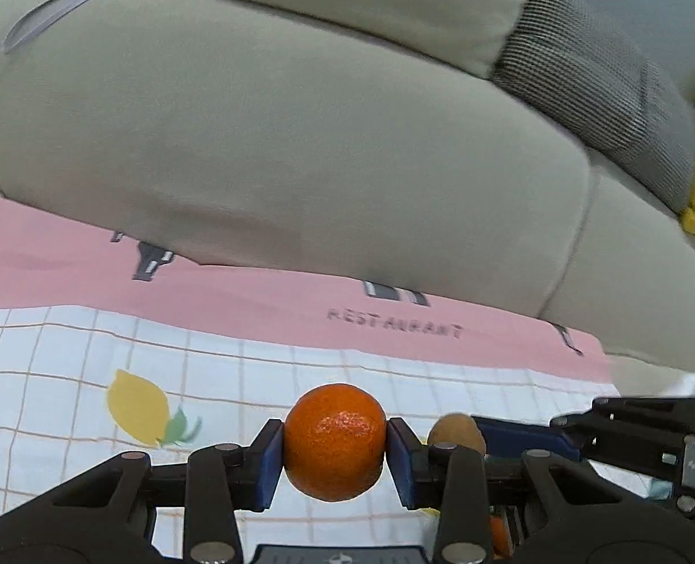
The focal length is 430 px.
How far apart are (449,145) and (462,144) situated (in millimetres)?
18

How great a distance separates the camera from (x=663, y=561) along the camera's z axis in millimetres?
41

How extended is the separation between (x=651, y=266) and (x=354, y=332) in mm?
591

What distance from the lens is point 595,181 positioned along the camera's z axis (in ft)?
1.862

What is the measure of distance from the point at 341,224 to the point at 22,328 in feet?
1.161

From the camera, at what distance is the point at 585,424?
0.146 meters

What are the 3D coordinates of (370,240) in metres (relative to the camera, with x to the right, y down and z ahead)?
(0.028, -0.050, 0.502)

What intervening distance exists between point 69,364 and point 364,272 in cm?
34.4

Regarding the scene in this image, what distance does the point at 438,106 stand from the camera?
46.9cm

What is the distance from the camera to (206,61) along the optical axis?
38.8 cm

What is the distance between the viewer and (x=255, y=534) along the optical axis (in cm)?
25.5

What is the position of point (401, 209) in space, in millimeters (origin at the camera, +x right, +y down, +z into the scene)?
(63, -86, 497)

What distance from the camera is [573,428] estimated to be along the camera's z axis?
0.487 feet

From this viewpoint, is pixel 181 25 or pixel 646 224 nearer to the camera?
pixel 181 25

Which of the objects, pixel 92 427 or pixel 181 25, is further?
pixel 181 25

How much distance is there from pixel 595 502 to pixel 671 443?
3.16 inches

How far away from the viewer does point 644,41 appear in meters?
0.524

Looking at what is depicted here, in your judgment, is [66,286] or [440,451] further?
[66,286]

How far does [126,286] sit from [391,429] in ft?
1.058

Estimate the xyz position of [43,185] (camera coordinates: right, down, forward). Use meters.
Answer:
(-0.341, -0.120, 0.386)

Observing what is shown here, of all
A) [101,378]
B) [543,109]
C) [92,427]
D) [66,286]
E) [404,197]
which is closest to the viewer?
[92,427]

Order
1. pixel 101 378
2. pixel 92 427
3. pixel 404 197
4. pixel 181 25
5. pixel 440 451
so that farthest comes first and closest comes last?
pixel 404 197 → pixel 181 25 → pixel 101 378 → pixel 92 427 → pixel 440 451

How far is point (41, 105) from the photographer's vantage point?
349 millimetres
